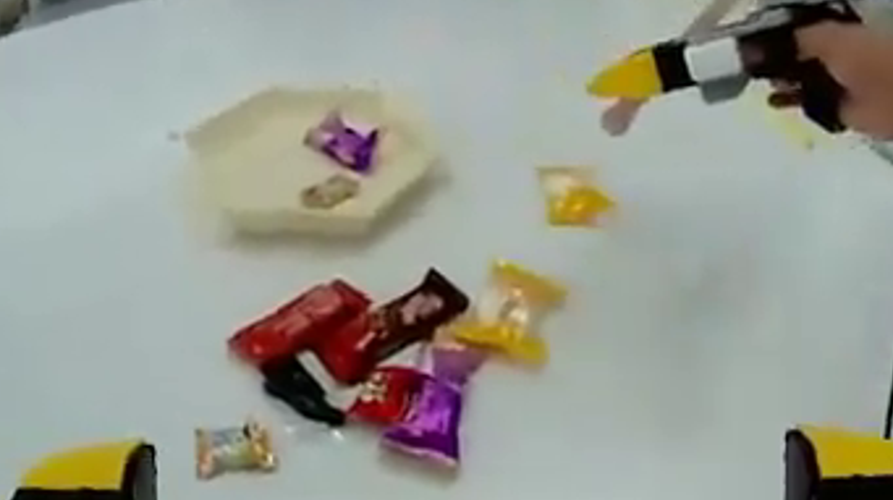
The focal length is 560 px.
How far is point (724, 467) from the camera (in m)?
0.25
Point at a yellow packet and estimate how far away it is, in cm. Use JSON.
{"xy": [506, 318], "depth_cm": 32.1}
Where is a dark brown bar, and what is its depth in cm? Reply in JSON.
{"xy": [404, 315], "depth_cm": 31.6}
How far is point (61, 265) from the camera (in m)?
0.33
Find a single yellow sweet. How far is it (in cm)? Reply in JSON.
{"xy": [572, 197], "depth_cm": 42.8}
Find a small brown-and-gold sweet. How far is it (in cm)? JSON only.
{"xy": [328, 189], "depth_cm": 41.4}
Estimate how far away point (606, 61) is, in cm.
74.0
